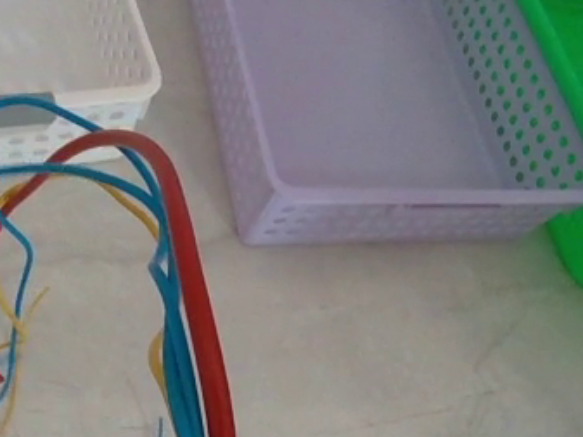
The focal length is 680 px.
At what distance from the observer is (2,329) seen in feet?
1.197

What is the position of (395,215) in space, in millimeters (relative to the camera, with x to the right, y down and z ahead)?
(65, -1, 445)

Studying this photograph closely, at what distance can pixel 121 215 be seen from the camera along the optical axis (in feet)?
1.414

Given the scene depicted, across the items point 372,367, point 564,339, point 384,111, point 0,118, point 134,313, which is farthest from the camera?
point 384,111

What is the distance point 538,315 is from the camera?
51.9 cm

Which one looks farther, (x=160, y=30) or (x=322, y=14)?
(x=322, y=14)

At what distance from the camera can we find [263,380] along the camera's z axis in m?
0.409

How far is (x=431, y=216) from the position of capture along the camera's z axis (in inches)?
18.09

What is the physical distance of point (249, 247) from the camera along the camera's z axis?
45.5 centimetres

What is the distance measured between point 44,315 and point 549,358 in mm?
352

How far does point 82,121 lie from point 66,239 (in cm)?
7.7

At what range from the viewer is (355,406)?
42.3cm

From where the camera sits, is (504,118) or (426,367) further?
(504,118)

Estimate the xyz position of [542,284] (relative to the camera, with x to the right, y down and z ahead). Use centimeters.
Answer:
(18.9, 5.1, 53.7)

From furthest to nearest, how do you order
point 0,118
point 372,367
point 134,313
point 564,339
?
point 564,339 → point 372,367 → point 134,313 → point 0,118

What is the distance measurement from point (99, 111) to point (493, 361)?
1.025 feet

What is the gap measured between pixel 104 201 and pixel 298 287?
0.139 metres

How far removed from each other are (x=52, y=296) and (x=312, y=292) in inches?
6.63

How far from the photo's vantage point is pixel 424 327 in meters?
0.475

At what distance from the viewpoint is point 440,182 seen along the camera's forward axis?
548mm

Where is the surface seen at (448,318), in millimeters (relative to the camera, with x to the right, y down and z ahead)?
(109, 71, 487)

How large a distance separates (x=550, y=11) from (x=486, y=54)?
177 millimetres

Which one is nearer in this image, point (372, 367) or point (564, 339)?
point (372, 367)
